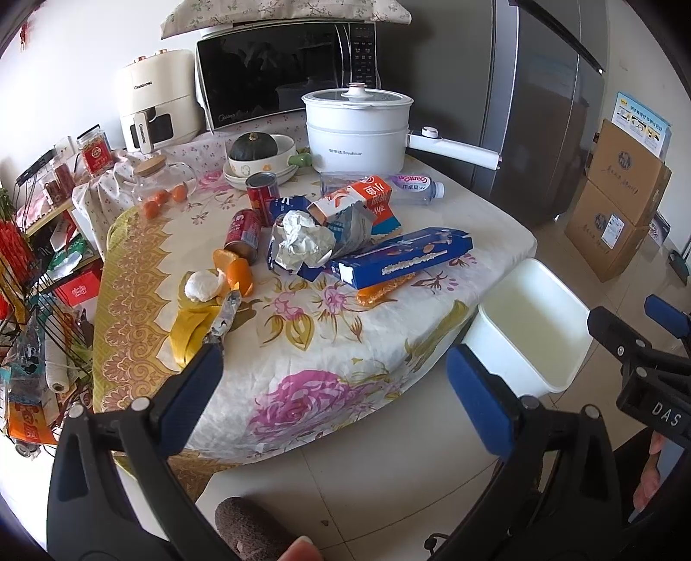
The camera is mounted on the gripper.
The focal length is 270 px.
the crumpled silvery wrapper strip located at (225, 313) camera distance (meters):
0.28
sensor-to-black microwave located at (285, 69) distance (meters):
0.50
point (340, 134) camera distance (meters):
0.45
